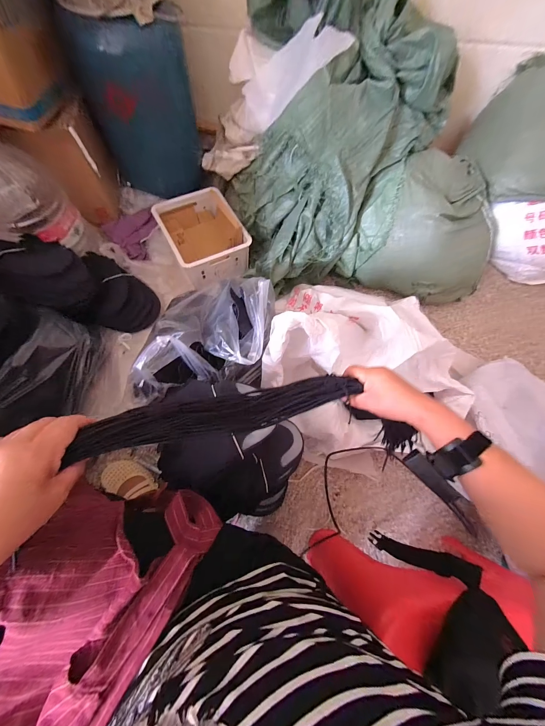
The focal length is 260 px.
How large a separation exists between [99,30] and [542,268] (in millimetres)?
1549

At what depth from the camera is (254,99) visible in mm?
773

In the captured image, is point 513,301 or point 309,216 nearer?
point 309,216

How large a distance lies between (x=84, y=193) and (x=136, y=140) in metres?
0.250

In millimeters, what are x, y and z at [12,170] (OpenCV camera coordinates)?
(-701, -521, 712)

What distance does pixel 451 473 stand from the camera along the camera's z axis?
1.123ft

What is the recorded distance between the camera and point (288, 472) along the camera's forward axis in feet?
2.056

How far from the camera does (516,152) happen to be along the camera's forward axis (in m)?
0.903

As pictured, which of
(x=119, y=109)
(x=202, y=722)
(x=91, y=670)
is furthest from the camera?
(x=119, y=109)

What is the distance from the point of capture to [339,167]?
704 mm

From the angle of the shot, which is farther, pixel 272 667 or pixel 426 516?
pixel 426 516

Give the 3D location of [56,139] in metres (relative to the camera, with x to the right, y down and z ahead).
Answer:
(-0.616, -0.638, 0.753)

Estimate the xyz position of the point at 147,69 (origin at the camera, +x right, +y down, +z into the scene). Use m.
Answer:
(-0.353, -0.827, 0.743)

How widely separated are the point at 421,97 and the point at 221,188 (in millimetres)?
685

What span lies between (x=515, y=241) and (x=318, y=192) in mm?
790

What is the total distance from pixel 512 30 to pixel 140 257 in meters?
1.964

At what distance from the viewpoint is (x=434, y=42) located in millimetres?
657

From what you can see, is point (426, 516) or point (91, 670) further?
point (426, 516)

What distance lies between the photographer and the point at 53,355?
2.142ft

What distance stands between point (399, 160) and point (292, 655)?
3.538 ft

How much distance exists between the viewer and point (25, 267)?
685mm

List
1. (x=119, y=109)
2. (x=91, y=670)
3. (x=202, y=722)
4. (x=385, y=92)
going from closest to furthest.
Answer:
(x=202, y=722) → (x=91, y=670) → (x=385, y=92) → (x=119, y=109)

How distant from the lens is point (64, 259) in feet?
2.488
